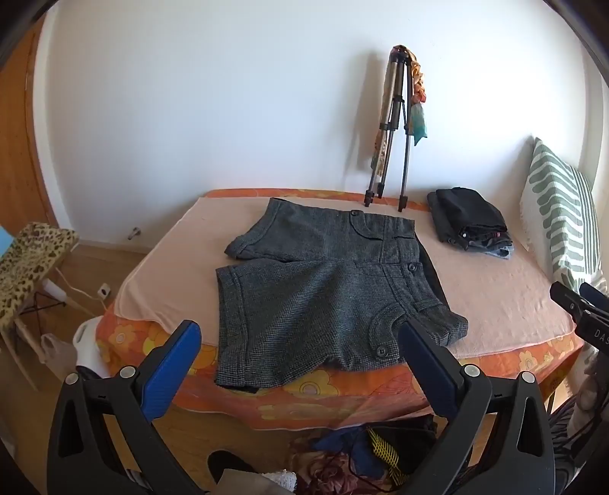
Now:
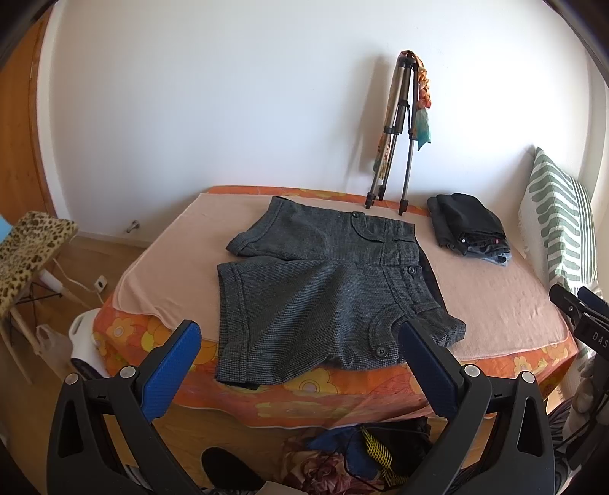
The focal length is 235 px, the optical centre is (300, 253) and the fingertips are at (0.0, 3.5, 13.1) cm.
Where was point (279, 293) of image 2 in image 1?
[277, 295]
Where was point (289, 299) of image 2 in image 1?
[287, 301]
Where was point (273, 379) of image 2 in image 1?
[273, 382]
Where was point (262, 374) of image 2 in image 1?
[261, 377]
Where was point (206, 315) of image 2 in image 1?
[206, 319]
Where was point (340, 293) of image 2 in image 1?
[339, 293]
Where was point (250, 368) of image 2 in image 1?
[248, 371]
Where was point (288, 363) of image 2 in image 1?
[287, 365]
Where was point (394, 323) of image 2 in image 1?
[394, 321]
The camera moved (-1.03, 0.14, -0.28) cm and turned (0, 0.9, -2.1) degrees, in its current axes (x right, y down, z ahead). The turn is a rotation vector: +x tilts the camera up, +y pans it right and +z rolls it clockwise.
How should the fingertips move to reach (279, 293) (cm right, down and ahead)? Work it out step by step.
In image 1: (277, 295)
Lens distortion: small
Corrected for the turn = (277, 295) rotated by (0, -0.9, 2.1) degrees = (272, 294)
Disparity in x = 272 - 279 = -7 px, too small to triangulate
Depth: about 37.7 cm
Right of the camera = (x - centre x) * depth / focal length = (279 - 300) * 37.7 / 235 = -3.4 cm
Down from the camera = (y - centre y) * depth / focal length = (293 - 253) * 37.7 / 235 = 6.4 cm
Offset = (right, down, depth) - fingertips = (-3.4, 6.4, 37.7) - (0.0, 3.5, 13.1) = (-3.4, 2.9, 24.6) cm
Between the fingers? no
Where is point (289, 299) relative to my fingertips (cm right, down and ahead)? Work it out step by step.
In image 1: (287, 301)
Lens distortion: small
Corrected for the turn = (287, 301) rotated by (0, -0.9, 2.1) degrees = (282, 300)
Disparity in x = 282 - 289 = -7 px, too small to triangulate
Depth: about 34.3 cm
Right of the camera = (x - centre x) * depth / focal length = (289 - 300) * 34.3 / 235 = -1.6 cm
Down from the camera = (y - centre y) * depth / focal length = (299 - 253) * 34.3 / 235 = 6.7 cm
Offset = (right, down, depth) - fingertips = (-1.6, 6.7, 34.3) - (0.0, 3.5, 13.1) = (-1.6, 3.2, 21.2) cm
Between the fingers? no
